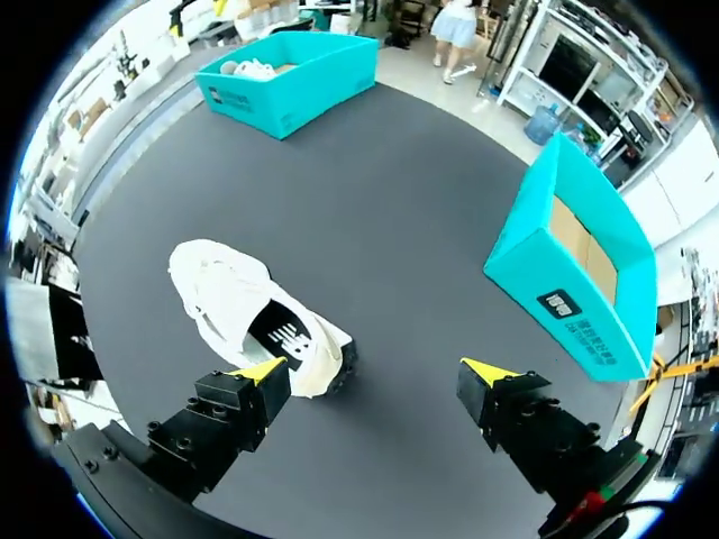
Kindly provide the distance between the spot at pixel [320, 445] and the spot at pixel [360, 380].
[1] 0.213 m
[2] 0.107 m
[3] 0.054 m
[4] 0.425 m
[2] 0.107 m
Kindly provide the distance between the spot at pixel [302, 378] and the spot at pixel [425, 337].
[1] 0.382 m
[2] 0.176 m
[2] 0.176 m
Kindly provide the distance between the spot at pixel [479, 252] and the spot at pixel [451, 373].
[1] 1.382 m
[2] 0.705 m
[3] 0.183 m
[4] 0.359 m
[3] 0.183 m
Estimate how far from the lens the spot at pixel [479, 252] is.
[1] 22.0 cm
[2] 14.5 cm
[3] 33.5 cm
[3] 33.5 cm
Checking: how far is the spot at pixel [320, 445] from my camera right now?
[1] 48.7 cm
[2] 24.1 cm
[2] 24.1 cm
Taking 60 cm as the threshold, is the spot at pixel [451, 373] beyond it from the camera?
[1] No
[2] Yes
[1] No
